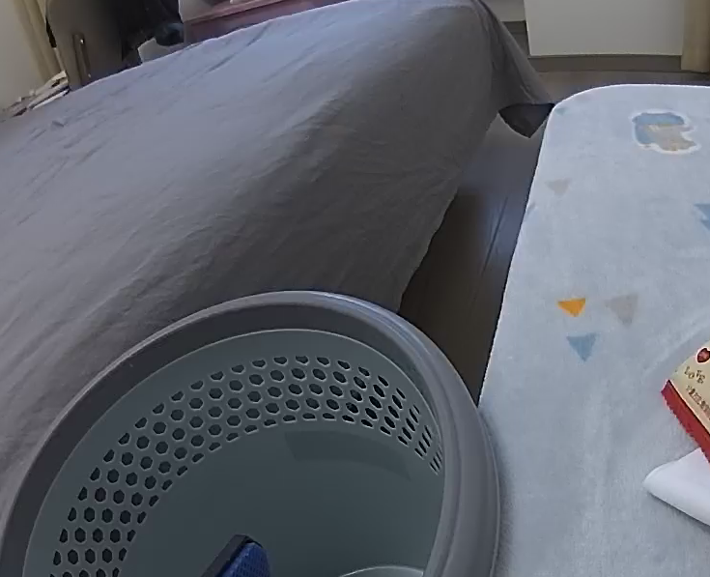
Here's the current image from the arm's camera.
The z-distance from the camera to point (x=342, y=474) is 15 in.
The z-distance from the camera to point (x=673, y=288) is 11 in.
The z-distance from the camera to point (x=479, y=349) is 38 in.
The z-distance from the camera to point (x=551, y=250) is 13 in.
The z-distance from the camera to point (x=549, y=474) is 8 in.
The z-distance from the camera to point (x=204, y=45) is 49 in.
